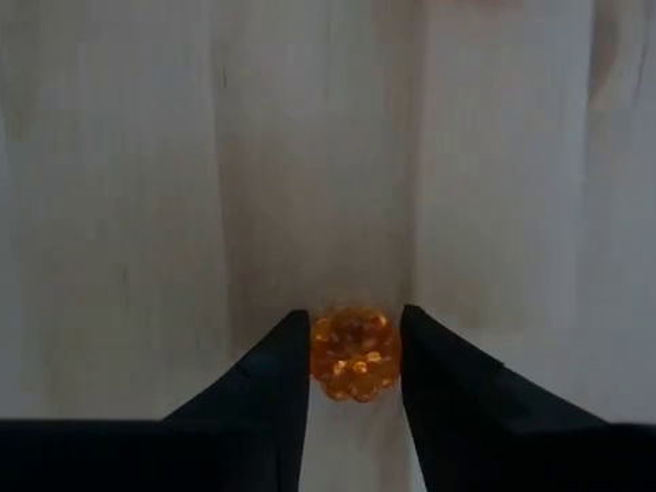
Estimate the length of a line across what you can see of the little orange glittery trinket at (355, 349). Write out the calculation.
True size ≈ 2.1 cm
Opposite edges: (355, 306), (355, 401)
Apparent size = 401 − 306 = 95 px
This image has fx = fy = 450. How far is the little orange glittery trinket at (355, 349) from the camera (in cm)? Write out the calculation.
Depth = focal length × true size ÷ apparent size = 450 × 2.1 ÷ 95 = 9.9 cm
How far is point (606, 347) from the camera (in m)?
0.117
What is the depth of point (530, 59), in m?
0.103
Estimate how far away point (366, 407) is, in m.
0.109
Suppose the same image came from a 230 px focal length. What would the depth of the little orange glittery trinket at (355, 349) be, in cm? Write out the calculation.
Depth = focal length × true size ÷ apparent size = 230 × 2.1 ÷ 95 = 5.1 cm
